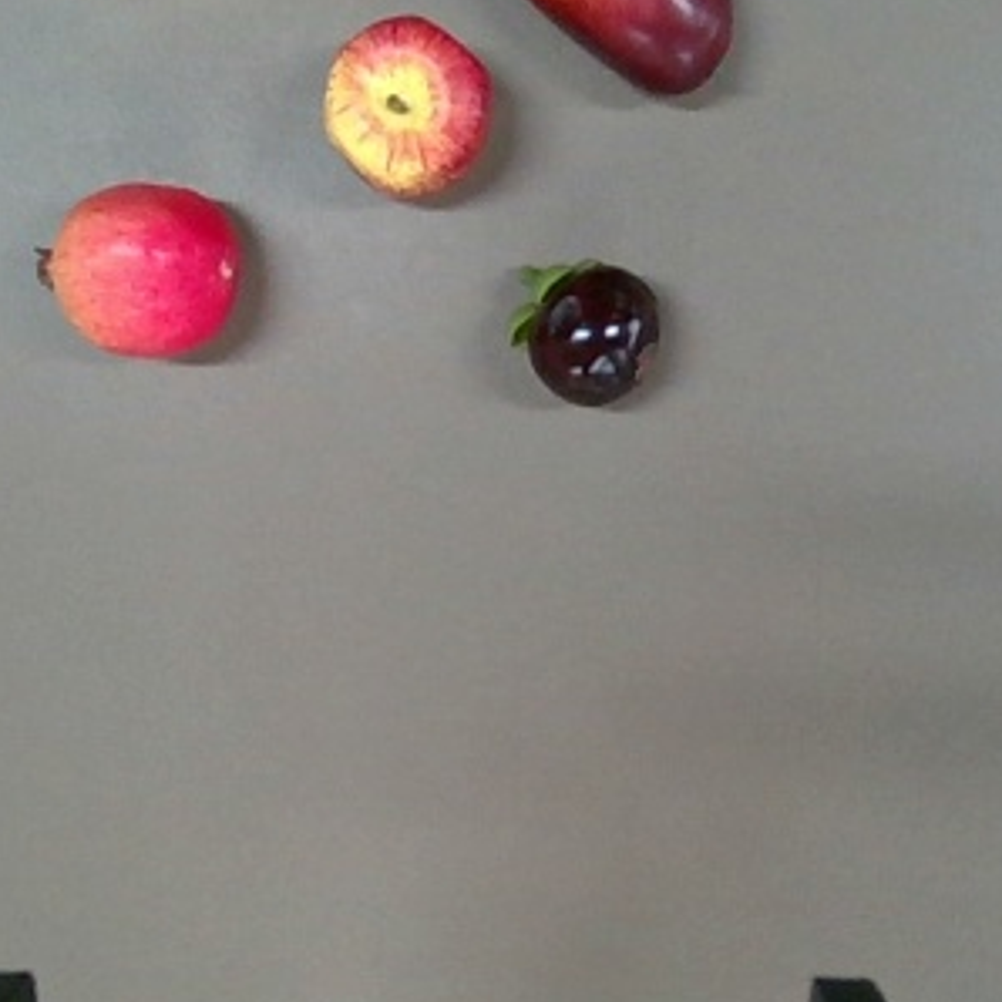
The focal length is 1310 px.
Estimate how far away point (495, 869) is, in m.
0.65
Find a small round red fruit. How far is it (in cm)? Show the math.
Position in the image: (139, 267)
Edge pixels: (38, 268), (240, 268)
Apparent span = 240 - 38 = 202 px
Actual span ~ 8.7 cm
Depth = focal length * actual span / apparent span = 1310 * 8.7 / 202 = 56.4 cm
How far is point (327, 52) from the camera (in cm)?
58.6
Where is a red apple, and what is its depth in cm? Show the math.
Position in the image: (408, 99)
Edge pixels: (345, 44), (469, 168)
Apparent span = sqrt((469 - 345)**2 + (168 - 44)**2) = 175 px
Actual span ~ 7.0 cm
Depth = focal length * actual span / apparent span = 1310 * 7.0 / 175 = 52.4 cm
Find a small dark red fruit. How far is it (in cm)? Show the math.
Position in the image: (586, 327)
Edge pixels: (585, 263), (585, 405)
Apparent span = 405 - 263 = 142 px
Actual span ~ 6.1 cm
Depth = focal length * actual span / apparent span = 1310 * 6.1 / 142 = 56.3 cm
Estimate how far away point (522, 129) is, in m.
0.59
